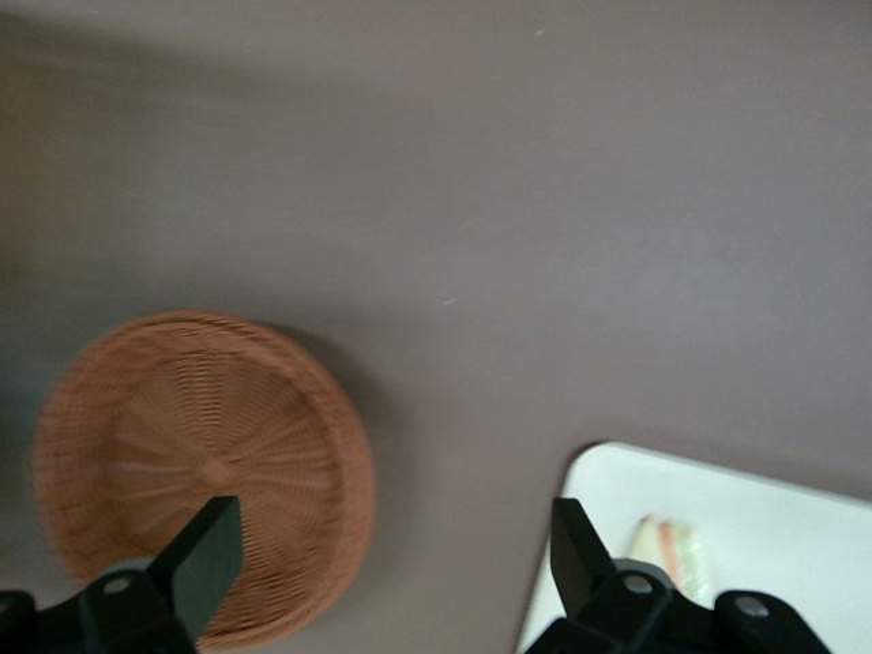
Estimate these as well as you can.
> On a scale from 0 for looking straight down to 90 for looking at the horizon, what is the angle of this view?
Roughly 7°.
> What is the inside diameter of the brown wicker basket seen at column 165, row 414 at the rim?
Roughly 27 cm.
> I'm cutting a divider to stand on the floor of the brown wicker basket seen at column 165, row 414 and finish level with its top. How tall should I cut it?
Roughly 4 cm.
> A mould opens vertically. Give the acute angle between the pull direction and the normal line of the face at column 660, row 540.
Roughly 1°.
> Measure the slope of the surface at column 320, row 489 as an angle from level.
Roughly 3°.
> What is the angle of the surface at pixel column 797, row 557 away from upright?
Roughly 90°.
